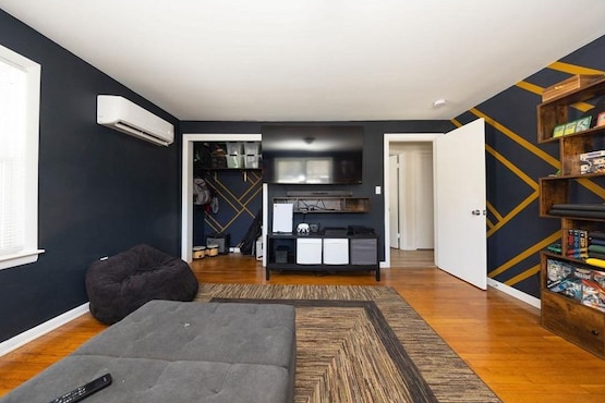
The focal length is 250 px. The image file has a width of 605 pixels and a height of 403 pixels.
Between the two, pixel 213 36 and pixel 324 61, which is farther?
pixel 324 61

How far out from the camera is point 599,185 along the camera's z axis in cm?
194

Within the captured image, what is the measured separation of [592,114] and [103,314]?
428 cm

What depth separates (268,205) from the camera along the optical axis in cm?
402

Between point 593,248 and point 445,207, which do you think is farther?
point 445,207

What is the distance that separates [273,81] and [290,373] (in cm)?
258

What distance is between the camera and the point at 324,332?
195cm

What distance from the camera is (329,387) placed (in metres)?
1.38

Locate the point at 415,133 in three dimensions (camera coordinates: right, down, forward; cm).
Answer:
(178, -107, 389)

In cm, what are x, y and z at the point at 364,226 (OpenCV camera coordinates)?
(99, 39, 394)

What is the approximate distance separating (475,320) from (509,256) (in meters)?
1.11

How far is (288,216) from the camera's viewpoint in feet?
12.2

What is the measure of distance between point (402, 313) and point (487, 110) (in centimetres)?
269

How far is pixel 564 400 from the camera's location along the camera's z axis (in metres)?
1.34

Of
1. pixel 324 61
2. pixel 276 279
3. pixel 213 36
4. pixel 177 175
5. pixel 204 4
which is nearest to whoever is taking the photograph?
pixel 204 4

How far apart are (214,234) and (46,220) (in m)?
3.02

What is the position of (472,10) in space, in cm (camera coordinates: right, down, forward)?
(113, -128, 165)

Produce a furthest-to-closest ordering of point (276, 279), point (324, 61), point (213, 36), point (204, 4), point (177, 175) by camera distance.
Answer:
point (177, 175) → point (276, 279) → point (324, 61) → point (213, 36) → point (204, 4)

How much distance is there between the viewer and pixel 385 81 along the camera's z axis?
263 cm

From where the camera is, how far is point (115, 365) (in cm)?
96

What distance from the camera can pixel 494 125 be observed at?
9.88 ft

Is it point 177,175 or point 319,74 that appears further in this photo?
point 177,175

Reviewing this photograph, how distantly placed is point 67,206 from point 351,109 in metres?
3.33
